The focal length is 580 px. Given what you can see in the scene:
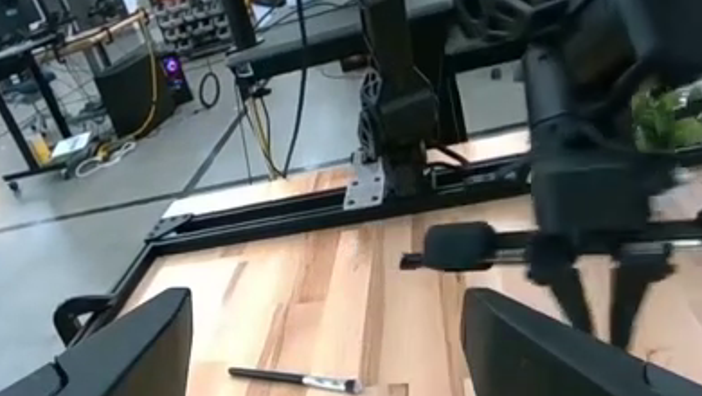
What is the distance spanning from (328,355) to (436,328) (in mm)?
101

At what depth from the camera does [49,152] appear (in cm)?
436.2

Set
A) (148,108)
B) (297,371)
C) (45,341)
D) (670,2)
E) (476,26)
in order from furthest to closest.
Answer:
(148,108)
(45,341)
(297,371)
(476,26)
(670,2)

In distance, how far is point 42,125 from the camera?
14.914 feet

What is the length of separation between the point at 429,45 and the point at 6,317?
241.5cm

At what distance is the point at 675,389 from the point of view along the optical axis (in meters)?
0.072

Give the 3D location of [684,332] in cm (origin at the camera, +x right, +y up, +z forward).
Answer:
(25.0, -10.2, 47.2)

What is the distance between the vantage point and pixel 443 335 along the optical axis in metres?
0.529

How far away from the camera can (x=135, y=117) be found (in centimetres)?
458.6

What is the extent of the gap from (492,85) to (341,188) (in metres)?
3.032

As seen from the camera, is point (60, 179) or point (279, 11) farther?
point (60, 179)

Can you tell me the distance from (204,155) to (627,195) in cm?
371.8

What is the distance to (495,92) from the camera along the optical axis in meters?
3.511

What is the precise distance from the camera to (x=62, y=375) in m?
0.066

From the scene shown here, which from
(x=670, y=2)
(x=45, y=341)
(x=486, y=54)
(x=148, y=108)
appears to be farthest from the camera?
(x=148, y=108)

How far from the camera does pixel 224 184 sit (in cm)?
330.3

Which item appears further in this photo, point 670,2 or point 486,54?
point 486,54

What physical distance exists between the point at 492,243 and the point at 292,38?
93.1cm

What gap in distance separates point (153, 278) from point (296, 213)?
207 millimetres

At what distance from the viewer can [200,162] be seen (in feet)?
12.183

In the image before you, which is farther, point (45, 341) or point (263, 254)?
point (45, 341)

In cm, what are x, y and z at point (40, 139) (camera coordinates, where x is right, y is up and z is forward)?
(-250.4, 47.6, 442.7)

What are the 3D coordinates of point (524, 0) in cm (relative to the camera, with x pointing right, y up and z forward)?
(9.9, 11.4, 35.5)
